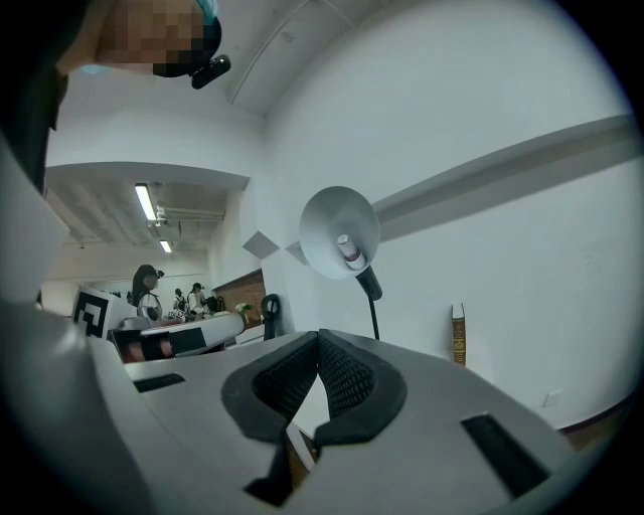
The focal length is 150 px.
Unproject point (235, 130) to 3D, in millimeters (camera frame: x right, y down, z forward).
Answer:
(-833, -1226, 1116)

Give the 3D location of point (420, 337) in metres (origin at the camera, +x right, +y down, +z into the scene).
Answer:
(0.481, 0.399, 0.615)

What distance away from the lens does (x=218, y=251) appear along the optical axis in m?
3.404

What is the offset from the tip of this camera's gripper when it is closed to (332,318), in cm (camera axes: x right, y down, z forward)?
(8.3, 38.0, 90.0)

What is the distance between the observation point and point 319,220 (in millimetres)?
285

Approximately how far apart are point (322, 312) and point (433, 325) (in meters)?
0.717

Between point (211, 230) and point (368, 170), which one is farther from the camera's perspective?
point (211, 230)

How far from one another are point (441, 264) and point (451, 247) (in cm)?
8.2

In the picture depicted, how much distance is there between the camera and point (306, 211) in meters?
0.271

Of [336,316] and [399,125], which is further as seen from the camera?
[336,316]

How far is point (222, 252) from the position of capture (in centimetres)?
305.6

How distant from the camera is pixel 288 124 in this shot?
1048mm

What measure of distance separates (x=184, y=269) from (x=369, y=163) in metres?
6.966

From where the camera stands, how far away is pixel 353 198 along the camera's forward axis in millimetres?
242

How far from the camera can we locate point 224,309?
13.389 feet

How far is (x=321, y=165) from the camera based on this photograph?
0.814 meters

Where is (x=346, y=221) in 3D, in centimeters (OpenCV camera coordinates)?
(4.8, -6.5, 28.3)

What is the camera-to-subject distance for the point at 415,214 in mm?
637

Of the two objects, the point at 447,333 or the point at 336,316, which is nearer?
the point at 447,333

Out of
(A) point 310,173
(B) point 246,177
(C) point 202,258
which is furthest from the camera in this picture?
(C) point 202,258

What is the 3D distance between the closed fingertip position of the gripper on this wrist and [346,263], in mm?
221

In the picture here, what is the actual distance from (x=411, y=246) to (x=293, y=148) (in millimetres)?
1051

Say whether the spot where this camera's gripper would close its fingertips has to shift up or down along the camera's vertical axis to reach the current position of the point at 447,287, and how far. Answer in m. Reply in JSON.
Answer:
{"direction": "down", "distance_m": 0.083}

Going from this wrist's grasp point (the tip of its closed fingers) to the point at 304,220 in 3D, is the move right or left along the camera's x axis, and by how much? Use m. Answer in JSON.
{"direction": "left", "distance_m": 0.025}

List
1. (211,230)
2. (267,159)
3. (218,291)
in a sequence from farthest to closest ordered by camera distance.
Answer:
1. (218,291)
2. (211,230)
3. (267,159)

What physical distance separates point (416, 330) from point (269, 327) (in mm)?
882

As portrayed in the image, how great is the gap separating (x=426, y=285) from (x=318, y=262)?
59.6 cm
